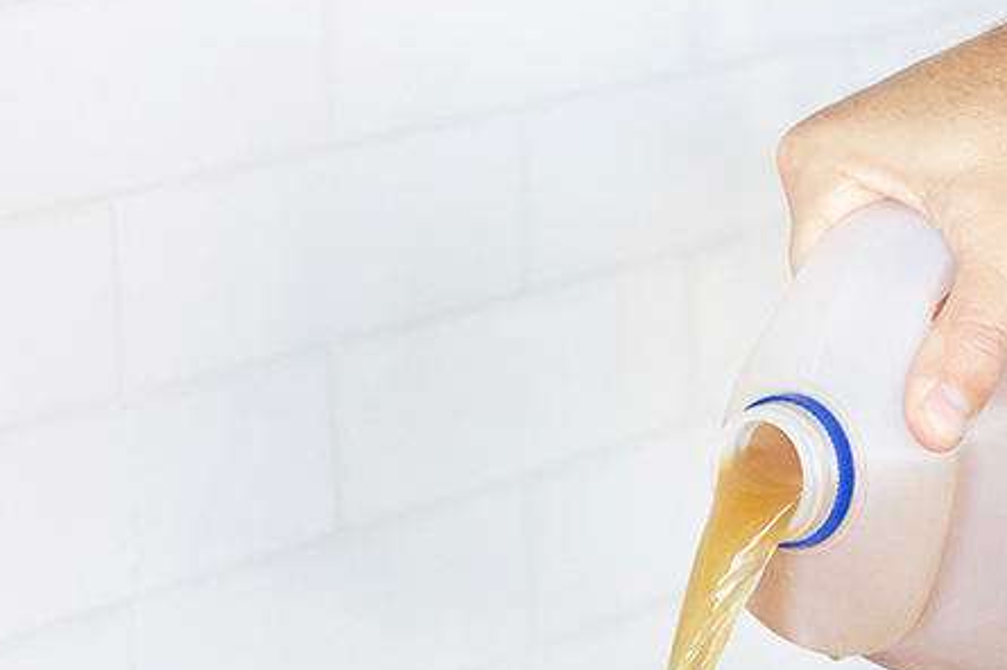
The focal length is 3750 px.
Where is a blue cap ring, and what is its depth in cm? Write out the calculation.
Location: (840, 467)
Endpoints: (808, 397), (831, 533)
Apparent span = √((831 - 808)² + (533 - 397)²) = 138 px
Actual span ≈ 3.9 cm
Depth = focal length · actual span / apparent span = 3750 · 3.9 / 138 = 106.0 cm
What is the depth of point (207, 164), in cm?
135.8
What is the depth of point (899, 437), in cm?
107.9
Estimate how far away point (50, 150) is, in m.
1.298
